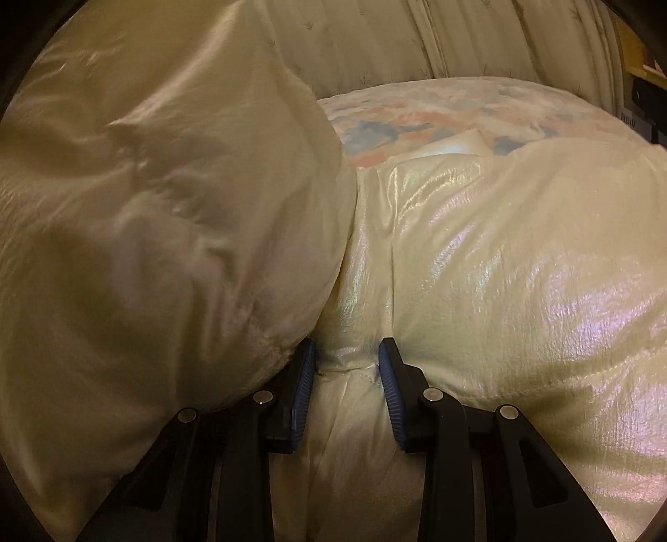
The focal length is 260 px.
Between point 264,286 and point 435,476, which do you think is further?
point 264,286

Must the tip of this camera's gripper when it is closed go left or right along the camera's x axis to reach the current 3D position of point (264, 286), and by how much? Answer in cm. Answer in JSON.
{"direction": "left", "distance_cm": 2.8}

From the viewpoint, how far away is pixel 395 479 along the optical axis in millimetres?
68

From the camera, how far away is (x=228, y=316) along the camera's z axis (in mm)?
79

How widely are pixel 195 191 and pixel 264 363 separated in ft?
0.22

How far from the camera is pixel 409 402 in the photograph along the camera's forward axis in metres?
0.08

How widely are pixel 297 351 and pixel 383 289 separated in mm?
52

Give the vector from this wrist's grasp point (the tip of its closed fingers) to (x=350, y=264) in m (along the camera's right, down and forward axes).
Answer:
(0.005, -0.046, 0.005)

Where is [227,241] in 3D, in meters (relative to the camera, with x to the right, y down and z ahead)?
(-0.037, -0.014, 0.080)

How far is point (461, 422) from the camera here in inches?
2.48

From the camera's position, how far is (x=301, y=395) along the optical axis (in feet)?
0.28

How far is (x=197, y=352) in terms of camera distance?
7.2 cm

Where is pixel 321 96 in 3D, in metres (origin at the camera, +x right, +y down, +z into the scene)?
(-0.104, -1.085, 1.203)

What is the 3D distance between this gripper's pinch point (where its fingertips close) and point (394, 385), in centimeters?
4.7

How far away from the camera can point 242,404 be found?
0.246ft

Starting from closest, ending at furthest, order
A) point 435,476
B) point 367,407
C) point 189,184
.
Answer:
point 435,476 → point 189,184 → point 367,407

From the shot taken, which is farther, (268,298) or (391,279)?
(391,279)

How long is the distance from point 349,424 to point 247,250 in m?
0.08

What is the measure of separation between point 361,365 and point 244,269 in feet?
0.22

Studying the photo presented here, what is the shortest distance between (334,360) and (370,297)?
35 millimetres

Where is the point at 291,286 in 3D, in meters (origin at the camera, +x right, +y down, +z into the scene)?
(-0.019, 0.001, 0.103)

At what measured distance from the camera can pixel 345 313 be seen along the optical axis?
120 mm

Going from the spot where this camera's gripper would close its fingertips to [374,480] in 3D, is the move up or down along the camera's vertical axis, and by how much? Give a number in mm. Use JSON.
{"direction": "down", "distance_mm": 34}

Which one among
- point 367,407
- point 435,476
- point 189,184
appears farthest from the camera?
point 367,407

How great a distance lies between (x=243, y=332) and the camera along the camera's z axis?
0.275 ft
